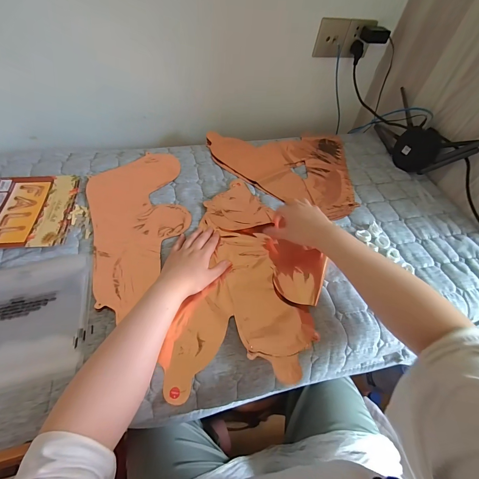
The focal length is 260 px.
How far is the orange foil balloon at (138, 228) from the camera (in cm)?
55.6
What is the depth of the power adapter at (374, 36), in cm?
72.4
